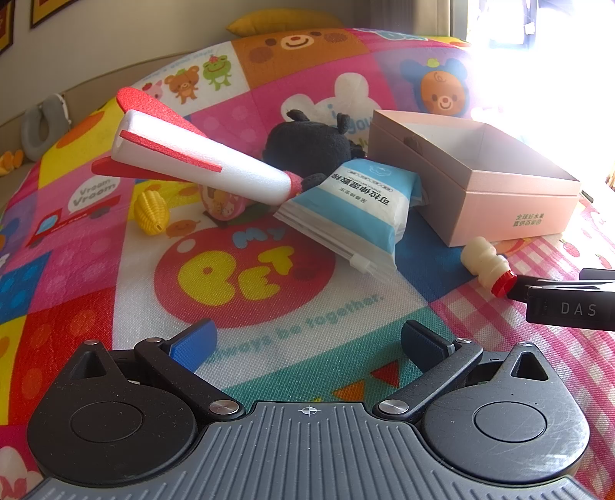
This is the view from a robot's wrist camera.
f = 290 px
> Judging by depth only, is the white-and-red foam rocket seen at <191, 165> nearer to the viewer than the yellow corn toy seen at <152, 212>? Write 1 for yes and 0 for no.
1
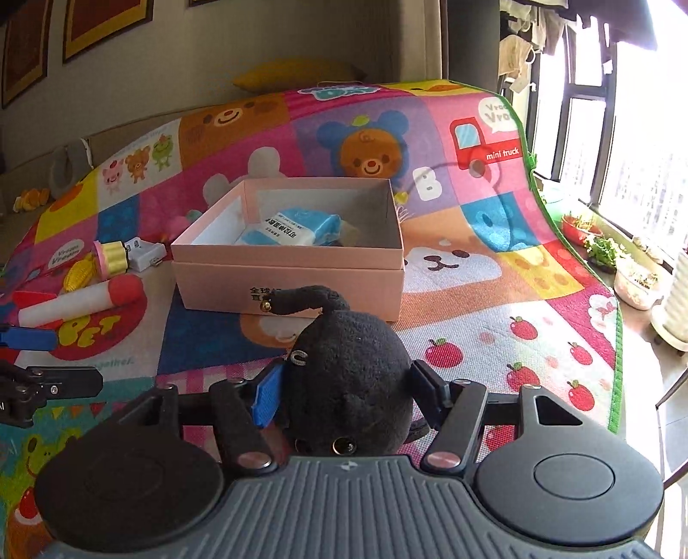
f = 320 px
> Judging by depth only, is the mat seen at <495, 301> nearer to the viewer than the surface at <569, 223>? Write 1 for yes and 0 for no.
1
